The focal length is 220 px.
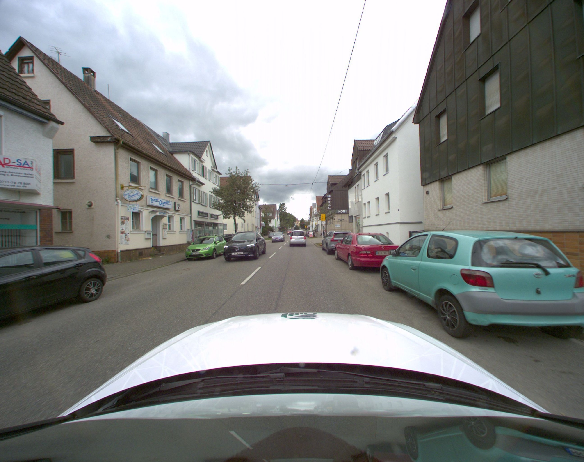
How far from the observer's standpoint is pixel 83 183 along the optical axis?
447 inches

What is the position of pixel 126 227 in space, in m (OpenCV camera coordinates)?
(-9.31, -0.12, 12.03)

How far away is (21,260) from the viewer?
176 inches

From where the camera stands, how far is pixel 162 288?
652 centimetres

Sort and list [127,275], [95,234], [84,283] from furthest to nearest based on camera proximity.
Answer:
1. [95,234]
2. [127,275]
3. [84,283]

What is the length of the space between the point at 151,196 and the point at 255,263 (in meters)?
9.04

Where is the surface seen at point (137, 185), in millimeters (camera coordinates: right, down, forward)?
(-9482, -2601, 13055)

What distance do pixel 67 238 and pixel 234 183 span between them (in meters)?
12.9

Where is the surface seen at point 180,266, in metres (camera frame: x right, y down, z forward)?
(-5.80, 1.84, 10.93)

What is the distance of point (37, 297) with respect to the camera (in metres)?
4.30

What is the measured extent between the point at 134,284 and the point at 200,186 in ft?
52.3

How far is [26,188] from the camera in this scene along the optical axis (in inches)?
283

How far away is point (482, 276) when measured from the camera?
9.35 feet

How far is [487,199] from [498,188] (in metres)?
0.48

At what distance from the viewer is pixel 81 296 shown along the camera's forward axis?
5.18 metres

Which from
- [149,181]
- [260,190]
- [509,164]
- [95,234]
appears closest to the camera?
[509,164]

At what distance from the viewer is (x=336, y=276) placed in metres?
7.24

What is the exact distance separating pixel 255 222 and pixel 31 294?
1710 inches

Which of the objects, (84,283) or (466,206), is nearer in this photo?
(84,283)

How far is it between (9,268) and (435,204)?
13786 millimetres

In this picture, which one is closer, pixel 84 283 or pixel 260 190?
pixel 84 283

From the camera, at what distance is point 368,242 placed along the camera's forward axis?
327 inches

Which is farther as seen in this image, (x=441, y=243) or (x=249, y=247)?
(x=249, y=247)
